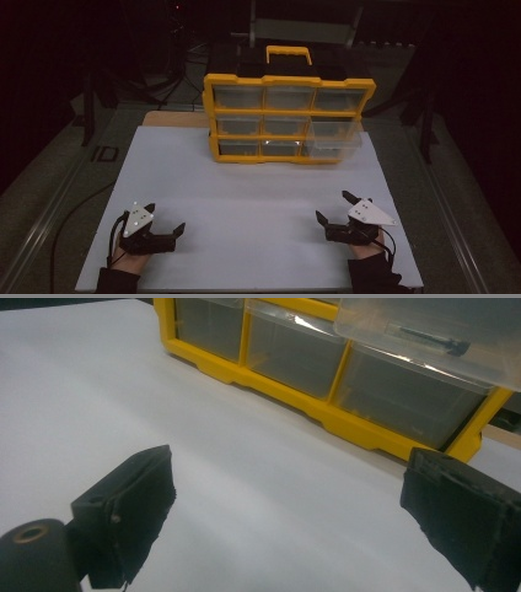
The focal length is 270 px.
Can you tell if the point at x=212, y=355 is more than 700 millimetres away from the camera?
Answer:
No
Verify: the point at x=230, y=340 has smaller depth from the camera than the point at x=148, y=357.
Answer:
Yes
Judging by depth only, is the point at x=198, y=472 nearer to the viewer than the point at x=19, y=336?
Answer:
Yes
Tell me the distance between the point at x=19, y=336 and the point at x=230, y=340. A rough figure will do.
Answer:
It comes to 305 millimetres.
